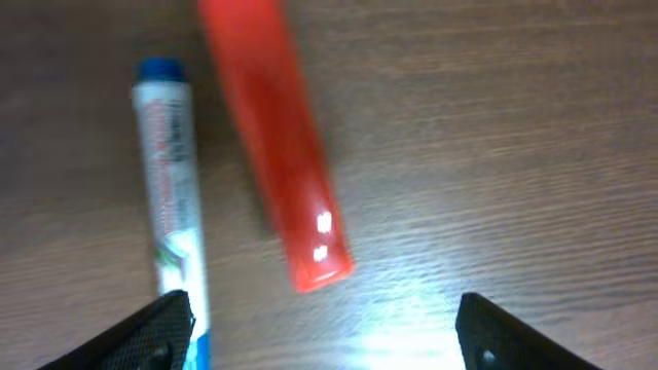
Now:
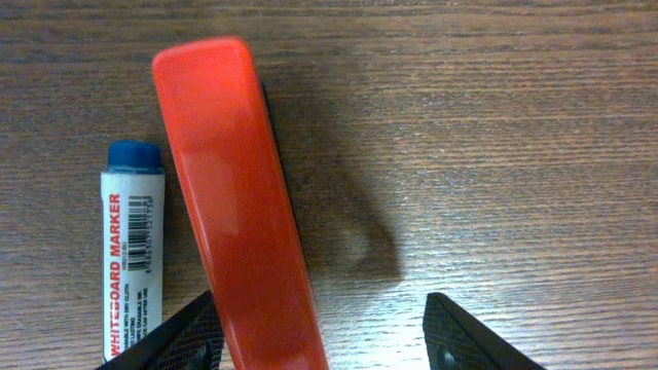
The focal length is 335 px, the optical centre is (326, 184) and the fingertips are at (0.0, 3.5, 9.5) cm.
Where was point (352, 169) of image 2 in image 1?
[338, 77]
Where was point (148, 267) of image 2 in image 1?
[188, 159]
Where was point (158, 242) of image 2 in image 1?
[192, 138]
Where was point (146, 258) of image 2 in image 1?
[185, 152]
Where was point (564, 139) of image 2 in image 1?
[497, 45]
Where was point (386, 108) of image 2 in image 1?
[360, 26]
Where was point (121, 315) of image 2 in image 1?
[173, 197]
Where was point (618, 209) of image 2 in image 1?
[537, 99]
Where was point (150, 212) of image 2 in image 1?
[185, 114]
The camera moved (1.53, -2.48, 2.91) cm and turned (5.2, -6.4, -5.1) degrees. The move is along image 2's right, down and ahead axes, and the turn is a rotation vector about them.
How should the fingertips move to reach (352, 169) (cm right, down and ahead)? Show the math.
Match in image 1: (338, 77)
Lens distortion: small
With the camera's turn undone = (338, 77) rotated by (-5.2, 6.4, 5.1) degrees = (383, 112)
Parallax in y = 112 - 169 = -57 px
Pixels from centre = 112 - 184 = -72 px
Depth = (focal length · move down - pixels from centre · move ahead) / parallax = (335 · (-2.48) - (-72) · 2.91) / (-57) = (-830.8 - (-209.52)) / (-57) = -621.28 / (-57) = 10.9 cm
Right of the camera = (x - centre x) · depth / focal length = (352 - 326) · 10.9 / 335 = 0.8 cm
Down from the camera = (y - centre y) · depth / focal length = (169 - 184) · 10.9 / 335 = -0.5 cm
Offset = (right, down, depth) - fingertips = (0.8, -0.5, 10.9) - (0.0, 3.5, 9.5) = (0.8, -4.0, 1.4) cm
Would the fingertips close on that exact spot? no
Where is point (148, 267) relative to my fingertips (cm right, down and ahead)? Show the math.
Match in image 1: (188, 159)
Lens distortion: small
With the camera's turn undone = (188, 159) rotated by (-5.2, 6.4, 5.1) degrees = (232, 180)
Parallax in y = 180 - 267 = -87 px
Pixels from centre = 180 - 184 = -4 px
Depth = (focal length · move down - pixels from centre · move ahead) / parallax = (335 · (-2.48) - (-4) · 2.91) / (-87) = (-830.8 - (-11.64)) / (-87) = -819.16 / (-87) = 9.4 cm
Right of the camera = (x - centre x) · depth / focal length = (148 - 326) · 9.4 / 335 = -5.0 cm
Down from the camera = (y - centre y) · depth / focal length = (267 - 184) · 9.4 / 335 = 2.3 cm
Offset = (right, down, depth) - fingertips = (-5.0, 2.3, 9.4) - (0.0, 3.5, 9.5) = (-5.0, -1.2, -0.1) cm
Would the fingertips close on that exact spot? no
